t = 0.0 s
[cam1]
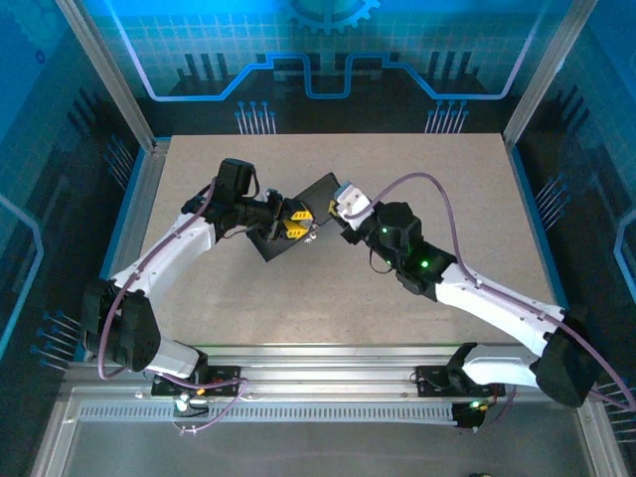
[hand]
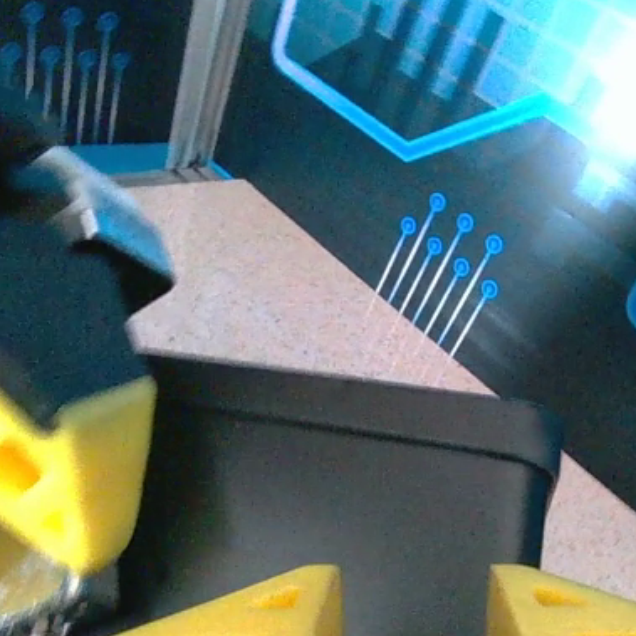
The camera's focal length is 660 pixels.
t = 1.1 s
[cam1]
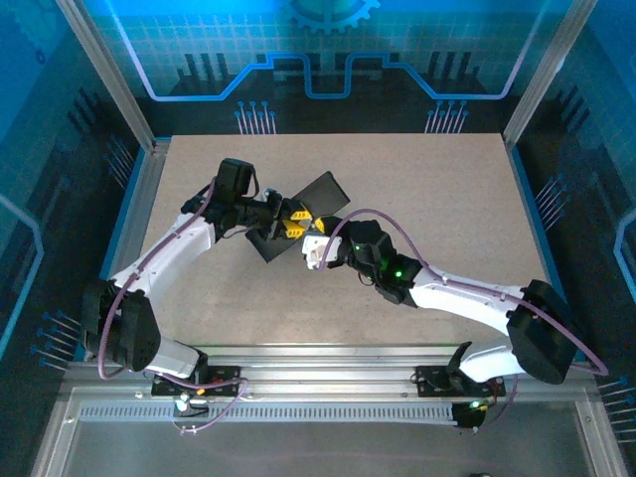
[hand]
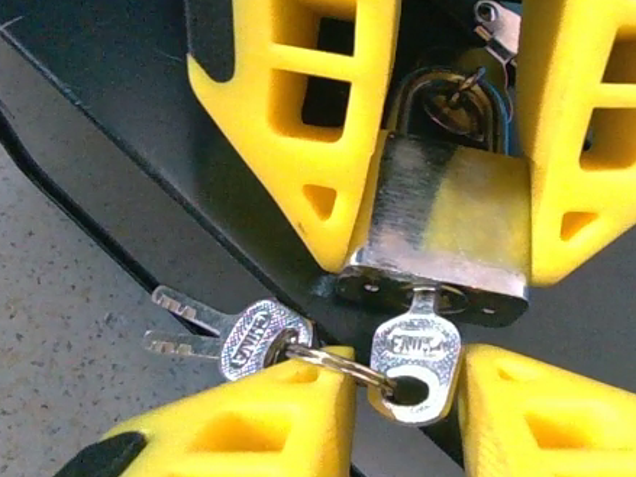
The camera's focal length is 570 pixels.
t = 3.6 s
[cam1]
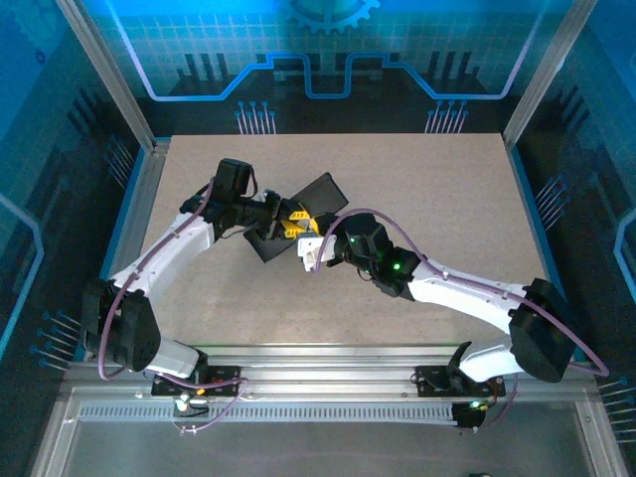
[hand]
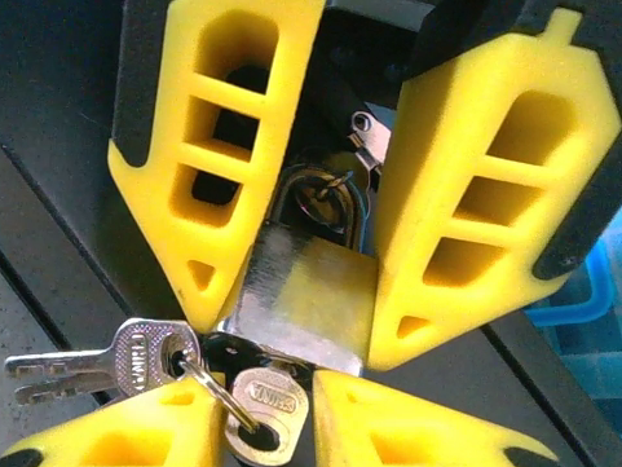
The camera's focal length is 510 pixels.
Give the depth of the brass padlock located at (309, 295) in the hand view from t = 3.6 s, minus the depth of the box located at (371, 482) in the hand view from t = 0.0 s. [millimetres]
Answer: -69 millimetres
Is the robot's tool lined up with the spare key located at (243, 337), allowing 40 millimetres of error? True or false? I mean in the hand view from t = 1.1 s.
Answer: true
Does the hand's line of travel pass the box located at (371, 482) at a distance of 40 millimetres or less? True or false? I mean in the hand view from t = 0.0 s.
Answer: true
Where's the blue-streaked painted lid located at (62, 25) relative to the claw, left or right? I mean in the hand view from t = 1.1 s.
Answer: left
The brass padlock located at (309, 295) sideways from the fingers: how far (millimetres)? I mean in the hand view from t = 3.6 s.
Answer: 7 millimetres to the right
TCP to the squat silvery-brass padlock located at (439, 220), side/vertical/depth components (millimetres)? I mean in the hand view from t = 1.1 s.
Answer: 5 millimetres to the right, 27 millimetres up and 4 millimetres forward
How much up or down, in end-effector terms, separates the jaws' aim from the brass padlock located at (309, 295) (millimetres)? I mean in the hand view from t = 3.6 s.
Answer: 18 millimetres up
